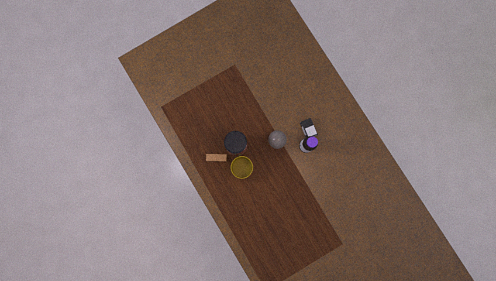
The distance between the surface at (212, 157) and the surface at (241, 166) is 9.5 centimetres.
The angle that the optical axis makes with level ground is 84°.
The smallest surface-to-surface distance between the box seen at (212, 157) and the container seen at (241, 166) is 2.0 centimetres.
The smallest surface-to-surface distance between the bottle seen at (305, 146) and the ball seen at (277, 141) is 4.4 centimetres.
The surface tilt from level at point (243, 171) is 0°.
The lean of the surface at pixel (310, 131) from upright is 90°.
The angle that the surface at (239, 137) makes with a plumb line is 90°.
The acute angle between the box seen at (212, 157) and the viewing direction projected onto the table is 88°.
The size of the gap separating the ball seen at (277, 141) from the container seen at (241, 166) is 7.8 centimetres.
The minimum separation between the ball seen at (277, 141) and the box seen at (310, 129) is 6.1 centimetres.
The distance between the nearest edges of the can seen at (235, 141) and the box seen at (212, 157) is 0.8 centimetres.
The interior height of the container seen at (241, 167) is 4.9 centimetres.
